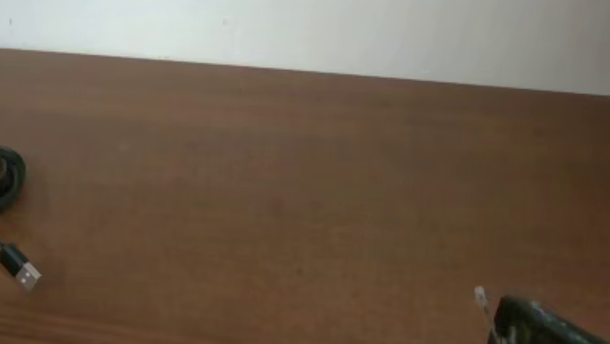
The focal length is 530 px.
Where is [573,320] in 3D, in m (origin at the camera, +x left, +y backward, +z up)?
(-0.161, -0.345, -0.088)

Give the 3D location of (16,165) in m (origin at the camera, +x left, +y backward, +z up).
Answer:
(0.226, -0.388, 0.004)

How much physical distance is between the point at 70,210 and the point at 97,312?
4.00 inches

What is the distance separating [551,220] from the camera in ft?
1.407

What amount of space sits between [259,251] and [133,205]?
10.4cm

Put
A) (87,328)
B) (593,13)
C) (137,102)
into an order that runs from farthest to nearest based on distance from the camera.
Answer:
1. (593,13)
2. (137,102)
3. (87,328)

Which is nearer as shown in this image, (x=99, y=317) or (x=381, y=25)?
(x=99, y=317)

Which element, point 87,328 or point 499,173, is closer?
point 87,328

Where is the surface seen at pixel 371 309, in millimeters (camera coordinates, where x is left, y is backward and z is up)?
(-39, -331, -82)

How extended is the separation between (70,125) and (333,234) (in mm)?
271

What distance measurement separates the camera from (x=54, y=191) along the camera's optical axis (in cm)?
38.9

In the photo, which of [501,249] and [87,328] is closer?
[87,328]

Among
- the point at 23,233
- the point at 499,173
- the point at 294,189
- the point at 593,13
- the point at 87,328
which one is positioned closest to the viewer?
the point at 87,328

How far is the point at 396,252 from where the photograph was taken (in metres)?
0.377

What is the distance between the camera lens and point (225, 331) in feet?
0.993

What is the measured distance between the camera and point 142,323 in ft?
0.984

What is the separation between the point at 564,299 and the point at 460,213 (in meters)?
0.091

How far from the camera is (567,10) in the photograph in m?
0.592

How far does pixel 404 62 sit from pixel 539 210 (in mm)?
255

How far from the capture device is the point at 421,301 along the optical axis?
34.3 cm

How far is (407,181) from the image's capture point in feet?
1.484

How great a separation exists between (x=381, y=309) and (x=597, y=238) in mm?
191

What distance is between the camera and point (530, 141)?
1.746ft
